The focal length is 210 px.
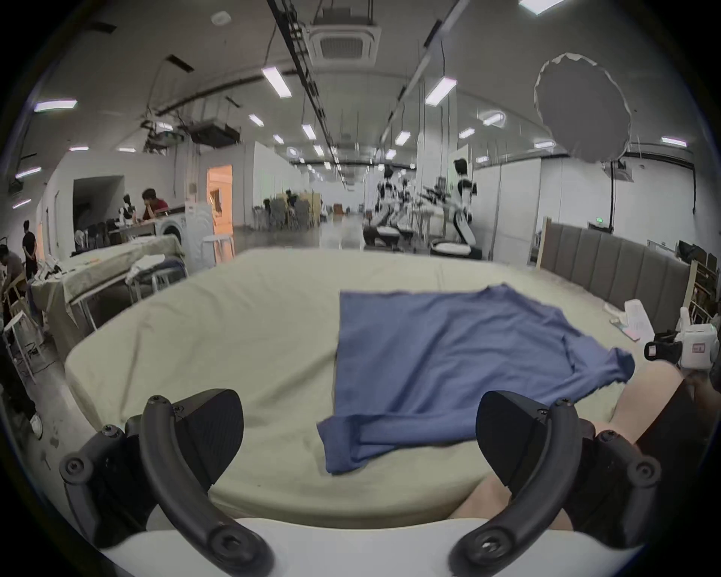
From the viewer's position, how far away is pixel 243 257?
97.9 cm

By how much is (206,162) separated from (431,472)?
9119mm

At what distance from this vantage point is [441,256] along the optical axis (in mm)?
2784

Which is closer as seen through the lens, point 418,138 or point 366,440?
point 366,440

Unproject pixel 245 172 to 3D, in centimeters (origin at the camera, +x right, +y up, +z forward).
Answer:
(-388.9, 395.2, 584.0)

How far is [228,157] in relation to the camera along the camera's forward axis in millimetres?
5585

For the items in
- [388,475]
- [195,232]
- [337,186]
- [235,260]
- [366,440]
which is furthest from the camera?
[337,186]

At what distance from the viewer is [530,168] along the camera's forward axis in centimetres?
211.2

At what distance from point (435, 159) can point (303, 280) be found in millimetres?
6604

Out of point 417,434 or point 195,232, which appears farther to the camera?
point 195,232

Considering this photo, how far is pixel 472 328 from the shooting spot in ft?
1.320

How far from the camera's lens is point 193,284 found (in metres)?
0.586

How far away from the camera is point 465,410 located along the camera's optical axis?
215 millimetres

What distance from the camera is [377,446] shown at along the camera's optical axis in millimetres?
179

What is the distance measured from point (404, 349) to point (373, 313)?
0.136 m

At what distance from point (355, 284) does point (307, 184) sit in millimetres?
8590

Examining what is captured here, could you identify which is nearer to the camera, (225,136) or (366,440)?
(366,440)

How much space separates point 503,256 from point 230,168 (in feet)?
27.521

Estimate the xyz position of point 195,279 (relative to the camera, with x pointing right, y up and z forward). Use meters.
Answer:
(-0.611, 0.036, 0.637)

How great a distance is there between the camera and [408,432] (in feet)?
0.628

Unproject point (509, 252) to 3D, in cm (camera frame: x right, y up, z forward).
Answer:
(242.5, 60.0, 289.9)

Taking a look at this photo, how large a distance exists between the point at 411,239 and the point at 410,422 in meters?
5.435

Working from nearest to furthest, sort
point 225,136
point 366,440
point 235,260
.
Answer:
1. point 366,440
2. point 235,260
3. point 225,136
